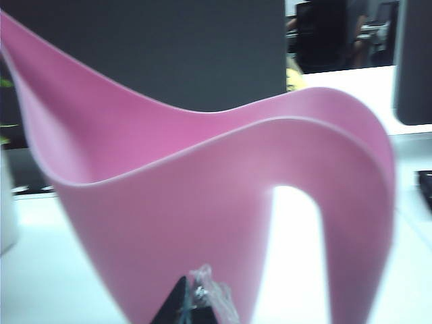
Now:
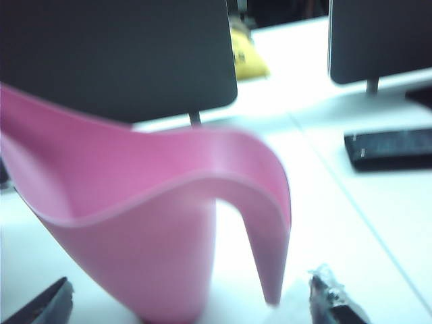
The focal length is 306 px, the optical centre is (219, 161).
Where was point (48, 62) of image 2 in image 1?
[102, 67]
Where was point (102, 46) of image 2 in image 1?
[158, 56]
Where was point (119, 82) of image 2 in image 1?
[168, 94]
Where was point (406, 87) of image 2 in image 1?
out of view
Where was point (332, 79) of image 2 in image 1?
[397, 117]
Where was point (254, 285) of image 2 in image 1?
out of view
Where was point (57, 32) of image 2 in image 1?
[116, 39]
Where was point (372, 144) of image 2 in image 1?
out of view
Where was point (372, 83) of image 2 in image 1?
out of view
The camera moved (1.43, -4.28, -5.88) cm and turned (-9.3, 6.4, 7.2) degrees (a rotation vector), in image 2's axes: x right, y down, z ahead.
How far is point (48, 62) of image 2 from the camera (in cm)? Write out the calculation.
In image 1: (102, 67)
Lens distortion: small
Corrected for the turn = (102, 67) rotated by (9.3, -6.4, -7.2) degrees = (36, 22)
Disparity in y = 22 - 62 = -40 px
Pixels from centre = 22 - 161 = -139 px
Depth = (focal length × move down - pixels from centre × move ahead) / disparity = (306 × (-4.28) - (-139) × (-5.88)) / (-40) = (-1309.68 - 817.32) / (-40) = -2127 / (-40) = 53.2 cm
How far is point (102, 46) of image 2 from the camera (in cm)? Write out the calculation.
In image 1: (158, 56)
Lens distortion: small
Corrected for the turn = (158, 56) rotated by (9.3, -6.4, -7.2) degrees = (98, 4)
Disparity in y = 4 - 46 = -42 px
Pixels from centre = 4 - 161 = -157 px
Depth = (focal length × move down - pixels from centre × move ahead) / disparity = (306 × (-4.28) - (-157) × (-5.88)) / (-42) = (-1309.68 - 923.16) / (-42) = -2232.84 / (-42) = 53.2 cm
